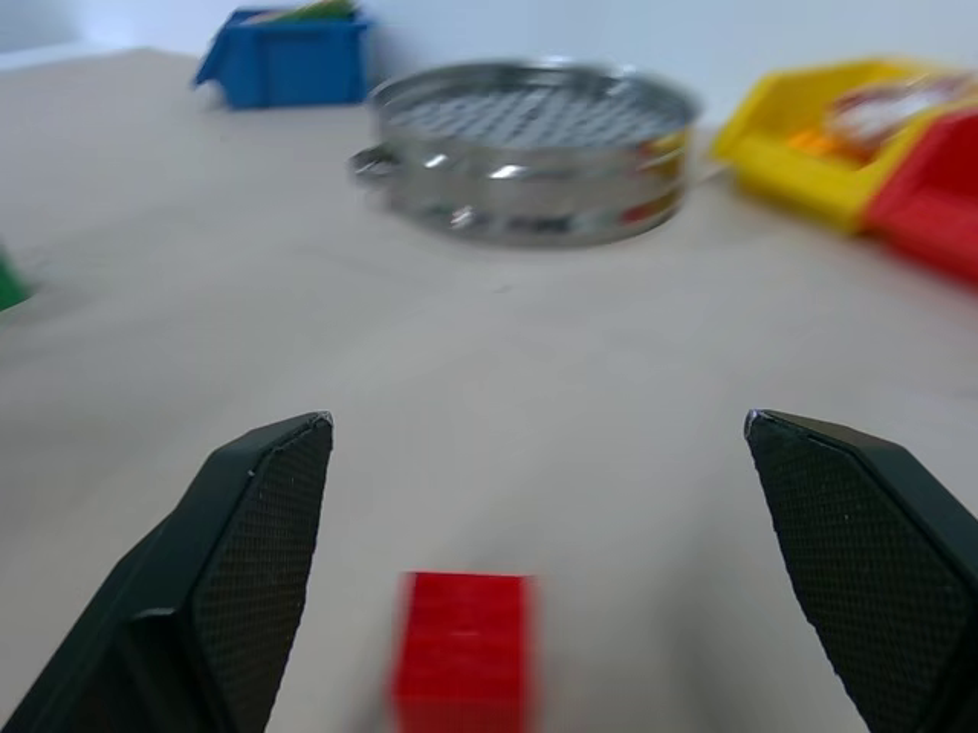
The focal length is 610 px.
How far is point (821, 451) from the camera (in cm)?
8.1
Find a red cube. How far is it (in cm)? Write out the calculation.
Pixel: (463, 663)
Endpoints: (401, 652), (527, 652)
Apparent size = 527 - 401 = 126 px
True size ≈ 2.7 cm
Depth = focal length × true size / apparent size = 610 × 2.7 / 126 = 13.1 cm
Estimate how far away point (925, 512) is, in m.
0.066
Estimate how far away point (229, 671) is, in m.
0.063
